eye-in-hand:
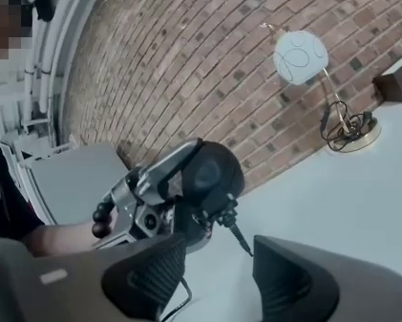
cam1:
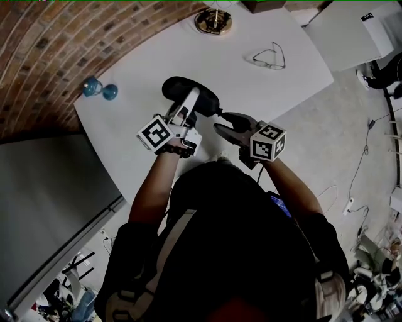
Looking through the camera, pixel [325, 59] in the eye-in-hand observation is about 209mm away.
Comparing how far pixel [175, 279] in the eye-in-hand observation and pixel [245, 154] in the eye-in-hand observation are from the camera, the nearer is pixel [175, 279] in the eye-in-hand observation.
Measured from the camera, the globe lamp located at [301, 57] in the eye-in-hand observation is 224mm away.
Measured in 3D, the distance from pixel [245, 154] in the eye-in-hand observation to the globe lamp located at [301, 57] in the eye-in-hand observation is 404mm.
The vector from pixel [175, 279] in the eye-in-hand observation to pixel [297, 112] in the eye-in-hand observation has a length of 560mm.
